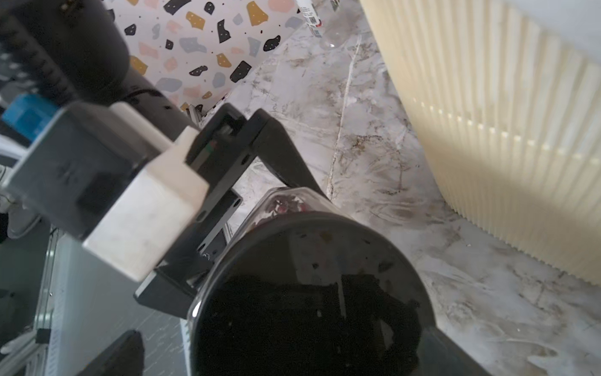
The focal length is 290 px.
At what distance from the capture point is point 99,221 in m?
0.08

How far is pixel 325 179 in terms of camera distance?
42.6 cm

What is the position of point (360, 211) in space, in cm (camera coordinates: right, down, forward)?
(7.7, 2.8, 38.1)

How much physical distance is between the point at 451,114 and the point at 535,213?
0.10m

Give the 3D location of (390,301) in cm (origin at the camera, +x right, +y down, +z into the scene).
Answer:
(2.9, 3.4, 9.6)

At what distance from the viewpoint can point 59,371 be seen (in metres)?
0.54

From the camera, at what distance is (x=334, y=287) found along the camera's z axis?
0.311ft

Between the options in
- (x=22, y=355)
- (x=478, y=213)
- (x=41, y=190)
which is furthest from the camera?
(x=22, y=355)

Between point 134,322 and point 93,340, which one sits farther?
point 93,340

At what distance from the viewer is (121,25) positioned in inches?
21.44

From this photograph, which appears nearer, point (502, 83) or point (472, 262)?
point (502, 83)

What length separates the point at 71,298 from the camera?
622 mm

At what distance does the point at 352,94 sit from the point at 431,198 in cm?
20.7

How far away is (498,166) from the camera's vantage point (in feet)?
0.57

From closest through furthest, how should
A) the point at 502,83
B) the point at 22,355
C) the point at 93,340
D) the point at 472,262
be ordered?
the point at 502,83 < the point at 472,262 < the point at 93,340 < the point at 22,355

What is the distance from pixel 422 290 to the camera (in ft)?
0.32

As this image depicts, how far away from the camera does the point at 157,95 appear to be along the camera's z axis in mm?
183

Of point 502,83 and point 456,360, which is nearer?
point 456,360

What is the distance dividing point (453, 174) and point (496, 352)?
15.9 centimetres

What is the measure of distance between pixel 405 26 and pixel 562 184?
0.11 m

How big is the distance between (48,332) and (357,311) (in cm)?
81.9

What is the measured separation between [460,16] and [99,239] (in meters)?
0.13

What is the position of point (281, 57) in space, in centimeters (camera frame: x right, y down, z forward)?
(-4.4, -25.7, 59.9)
